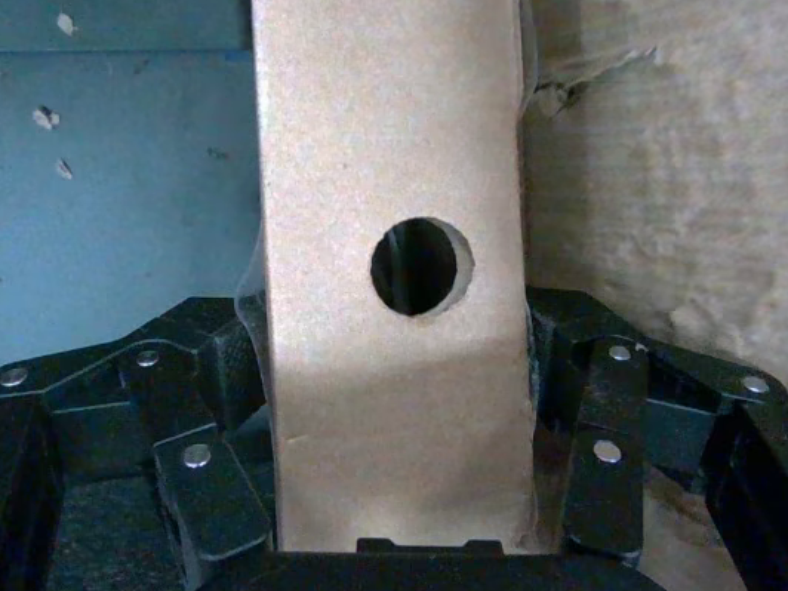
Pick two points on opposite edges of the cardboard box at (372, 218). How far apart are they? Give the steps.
Actual size ≈ 4.9 cm
Opposite edges: (264, 223), (518, 213)
Size in the image = sqrt((518 - 264)^2 + (223 - 213)^2) = 254 px
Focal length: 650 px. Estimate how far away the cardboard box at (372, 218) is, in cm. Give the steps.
Distance = focal length * actual size / size in the image = 650 * 4.9 / 254 = 12.5 cm
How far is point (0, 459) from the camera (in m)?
0.087
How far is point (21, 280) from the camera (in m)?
0.261
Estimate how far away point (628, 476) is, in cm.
8.6
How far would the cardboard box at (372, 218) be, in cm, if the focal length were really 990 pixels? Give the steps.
Distance = focal length * actual size / size in the image = 990 * 4.9 / 254 = 19.1 cm
